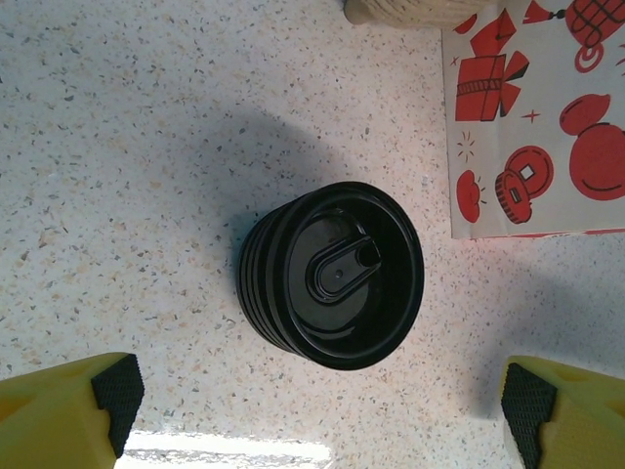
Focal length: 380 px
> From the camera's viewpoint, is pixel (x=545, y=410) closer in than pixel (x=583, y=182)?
Yes.
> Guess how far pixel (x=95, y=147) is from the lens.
19.8 centimeters.
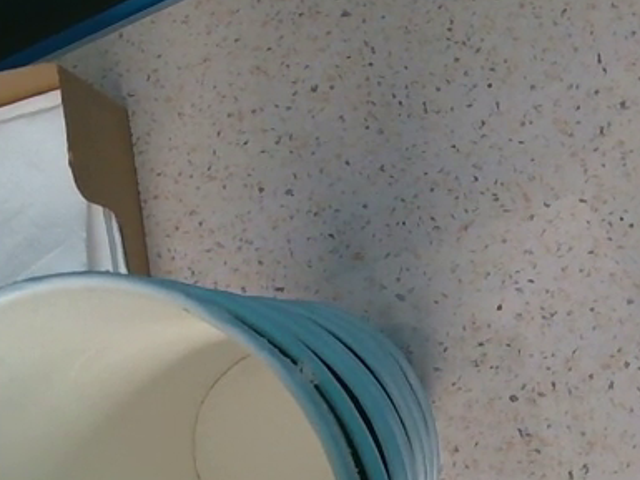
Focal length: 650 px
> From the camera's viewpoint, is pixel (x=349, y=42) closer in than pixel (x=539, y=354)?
No.
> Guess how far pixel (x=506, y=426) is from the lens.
27.5 centimeters.
